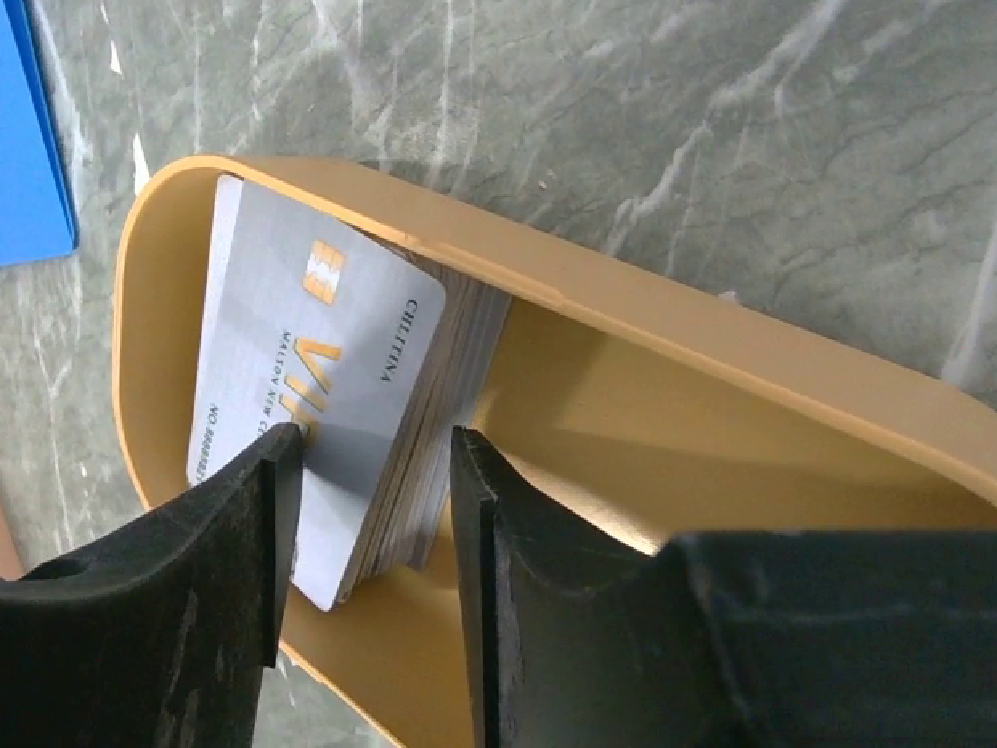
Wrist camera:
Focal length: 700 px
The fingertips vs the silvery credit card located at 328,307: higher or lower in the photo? In the photo, the fingertips appear lower than the silvery credit card located at 328,307.
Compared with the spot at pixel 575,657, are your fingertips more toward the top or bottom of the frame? The fingertips are nearer the top of the frame than the spot at pixel 575,657.
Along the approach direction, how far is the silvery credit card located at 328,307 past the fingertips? Around 1.4 cm forward.
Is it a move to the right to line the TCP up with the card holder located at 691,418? Yes
